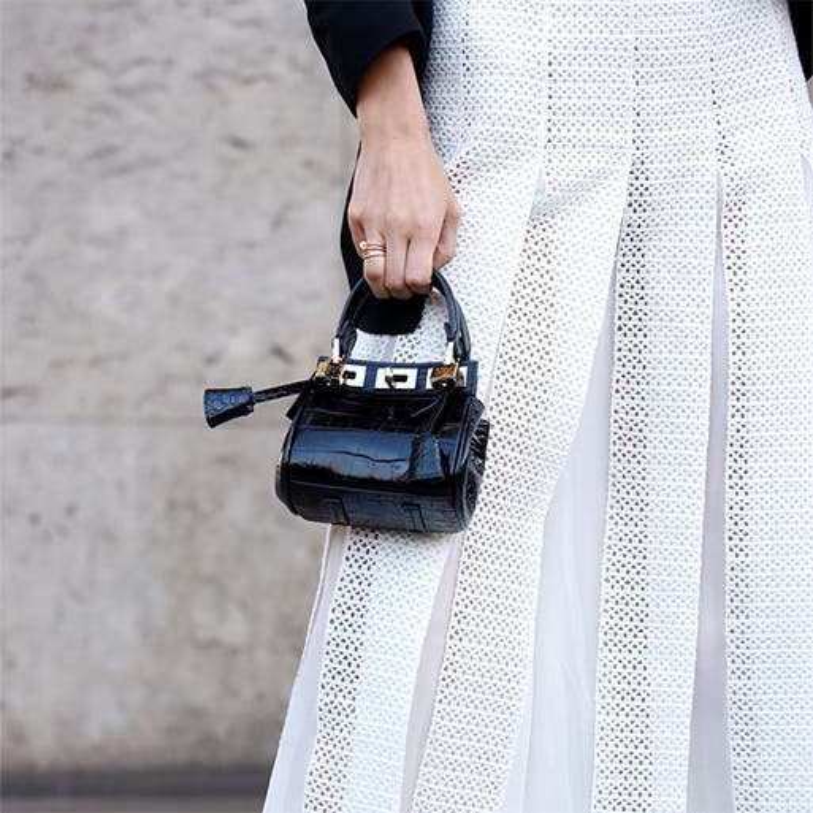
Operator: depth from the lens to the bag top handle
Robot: 1.57 meters
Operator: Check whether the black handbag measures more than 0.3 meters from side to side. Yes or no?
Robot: no
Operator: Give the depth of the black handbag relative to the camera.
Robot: 1.47 meters
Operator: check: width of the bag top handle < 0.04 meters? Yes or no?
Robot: no
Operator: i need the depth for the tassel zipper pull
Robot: 1.54 meters
